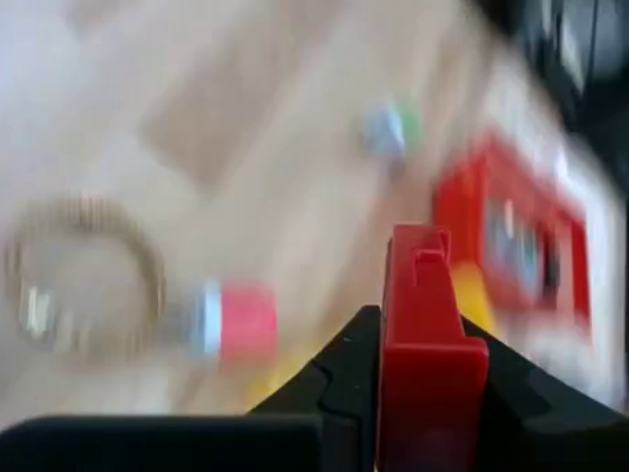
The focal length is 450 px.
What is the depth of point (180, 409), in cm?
19.7
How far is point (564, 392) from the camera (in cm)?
6.6
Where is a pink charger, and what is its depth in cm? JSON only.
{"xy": [236, 318], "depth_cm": 19.2}
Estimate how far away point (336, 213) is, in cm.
28.4
